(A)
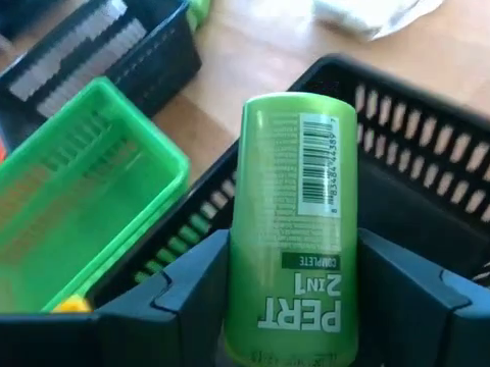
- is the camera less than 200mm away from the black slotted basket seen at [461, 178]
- yes
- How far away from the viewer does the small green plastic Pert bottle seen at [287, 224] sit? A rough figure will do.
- 89mm
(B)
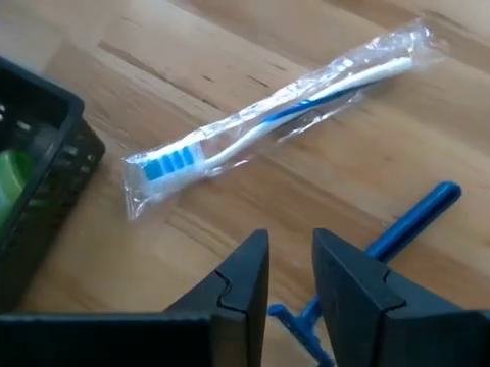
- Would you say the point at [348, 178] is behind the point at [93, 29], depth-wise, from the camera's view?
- no
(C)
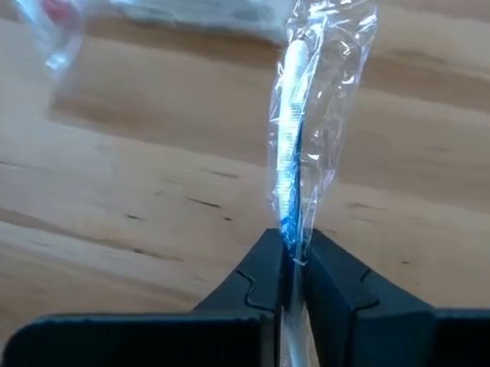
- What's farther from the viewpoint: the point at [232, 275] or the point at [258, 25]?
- the point at [258, 25]
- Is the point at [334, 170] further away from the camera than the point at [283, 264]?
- yes
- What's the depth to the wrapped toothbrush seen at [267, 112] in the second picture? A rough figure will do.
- 187mm
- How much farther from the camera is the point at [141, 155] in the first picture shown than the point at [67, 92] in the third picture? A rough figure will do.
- 90mm
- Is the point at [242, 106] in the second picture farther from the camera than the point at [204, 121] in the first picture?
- no
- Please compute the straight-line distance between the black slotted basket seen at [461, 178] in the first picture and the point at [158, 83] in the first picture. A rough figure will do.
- 202mm
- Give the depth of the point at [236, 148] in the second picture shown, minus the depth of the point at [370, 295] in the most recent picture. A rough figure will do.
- 122mm
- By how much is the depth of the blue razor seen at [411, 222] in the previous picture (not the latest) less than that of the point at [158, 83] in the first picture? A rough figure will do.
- 78mm
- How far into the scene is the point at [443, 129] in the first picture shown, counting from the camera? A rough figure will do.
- 120mm
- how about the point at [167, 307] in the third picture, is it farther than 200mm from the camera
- no
